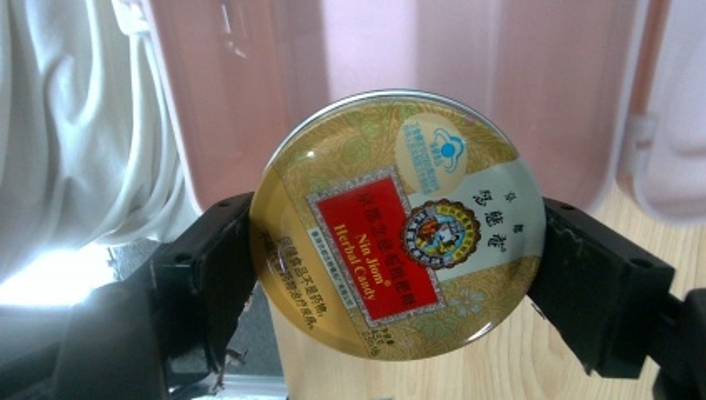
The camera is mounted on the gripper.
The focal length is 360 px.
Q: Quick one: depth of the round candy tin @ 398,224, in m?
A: It's 0.081 metres away.
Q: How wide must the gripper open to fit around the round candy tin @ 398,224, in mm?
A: About 66 millimetres across.
